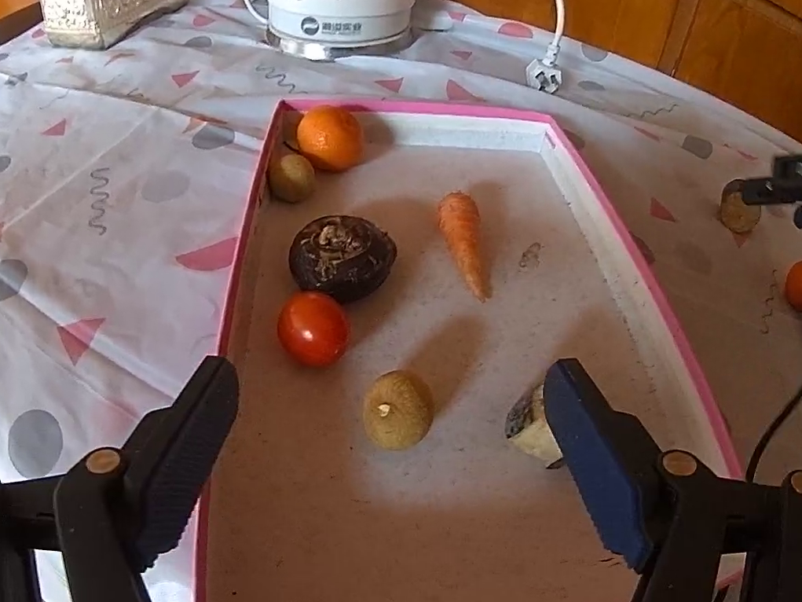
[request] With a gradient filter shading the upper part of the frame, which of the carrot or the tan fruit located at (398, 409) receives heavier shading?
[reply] the carrot
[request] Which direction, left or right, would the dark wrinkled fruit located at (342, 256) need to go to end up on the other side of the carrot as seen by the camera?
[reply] right
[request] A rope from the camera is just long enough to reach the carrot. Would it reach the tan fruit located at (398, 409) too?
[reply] yes
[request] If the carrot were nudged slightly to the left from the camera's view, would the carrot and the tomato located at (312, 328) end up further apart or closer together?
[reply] closer together
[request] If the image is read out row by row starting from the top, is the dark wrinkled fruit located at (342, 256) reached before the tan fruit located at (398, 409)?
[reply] yes
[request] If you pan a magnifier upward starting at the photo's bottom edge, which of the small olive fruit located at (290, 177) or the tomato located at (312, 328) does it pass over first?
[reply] the tomato
